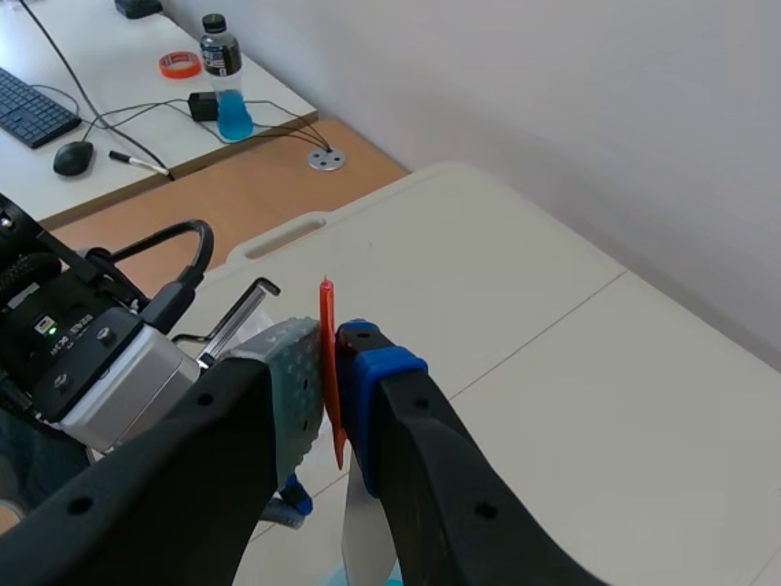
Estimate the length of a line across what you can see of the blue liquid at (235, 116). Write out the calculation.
Actual size: about 9.4 cm
Edges: (235, 91), (235, 140)
Size in pixels = 140 - 91 = 49 px
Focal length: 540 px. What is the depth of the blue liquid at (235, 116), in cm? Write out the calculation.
Distance = focal length * actual size / size in pixels = 540 * 9.4 / 49 = 103.6 cm
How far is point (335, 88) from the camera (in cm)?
110.6
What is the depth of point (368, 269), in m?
0.584
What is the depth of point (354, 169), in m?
1.056
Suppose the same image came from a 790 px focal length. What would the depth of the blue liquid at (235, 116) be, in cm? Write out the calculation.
Distance = focal length * actual size / size in pixels = 790 * 9.4 / 49 = 151.6 cm
